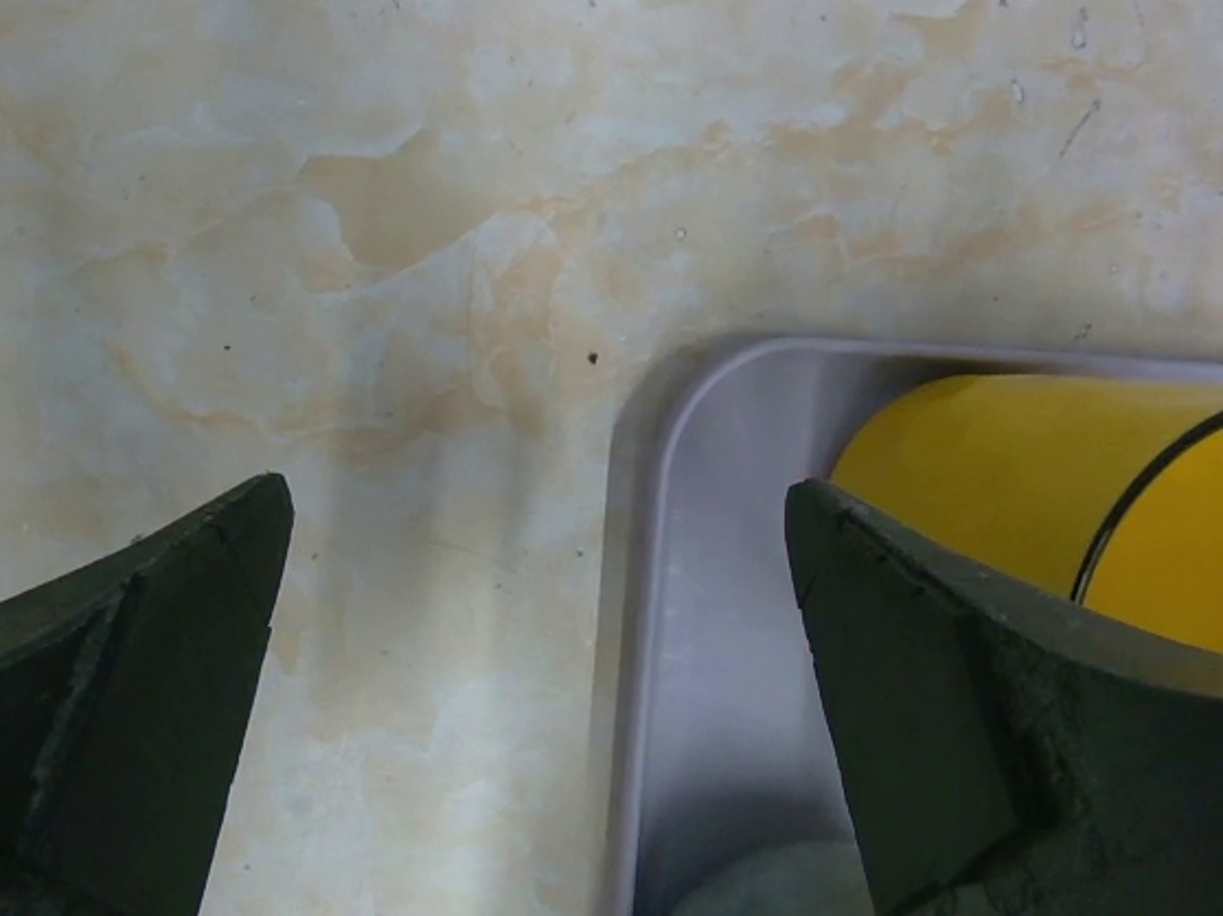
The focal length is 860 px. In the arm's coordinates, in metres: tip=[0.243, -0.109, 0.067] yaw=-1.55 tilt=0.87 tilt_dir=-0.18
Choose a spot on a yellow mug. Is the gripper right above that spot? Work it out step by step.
Yellow mug: at (1048, 489)
Going straight down, the gripper lands at: (489, 466)
Offset right in the picture ≈ 0.087 m
Offset up in the picture ≈ 0.001 m
Picture right, in the arm's axes = (cos(yaw), sin(yaw)) = (cos(-1.55), sin(-1.55)) = (0.021, -1.000)
Picture up, in the arm's axes = (-sin(yaw), cos(yaw)) = (1.000, 0.021)
Move = offset right × picture right + offset up × picture up = 0.087 × (0.021, -1.000) + 0.001 × (1.000, 0.021) = (0.003, -0.087) m
Goal = tip + move = (0.243, -0.109) + (0.003, -0.087) = (0.246, -0.196) m
Length of the move = √(0.003² + (-0.087)²) = 0.087 m
Lined up (within 0.02 m)? 0.087 ≥ 0.02, so no
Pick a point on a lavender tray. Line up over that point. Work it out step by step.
Lavender tray: at (698, 632)
Going straight down, the gripper lands at: (489, 466)
Offset right in the picture ≈ 0.052 m
Offset up in the picture ≈ -0.043 m
Picture right, in the arm's axes = (cos(yaw), sin(yaw)) = (cos(-1.55), sin(-1.55)) = (0.021, -1.000)
Picture up, in the arm's axes = (-sin(yaw), cos(yaw)) = (1.000, 0.021)
Move = offset right × picture right + offset up × picture up = 0.052 × (0.021, -1.000) + (-0.043) × (1.000, 0.021) = (-0.042, -0.053) m
Goal = tip + move = (0.243, -0.109) + (-0.042, -0.053) = (0.201, -0.162) m
Length of the move = √((-0.042)² + (-0.053)²) = 0.068 m
Lined up before the move (within 0.02 m)? 0.068 ≥ 0.02, so no
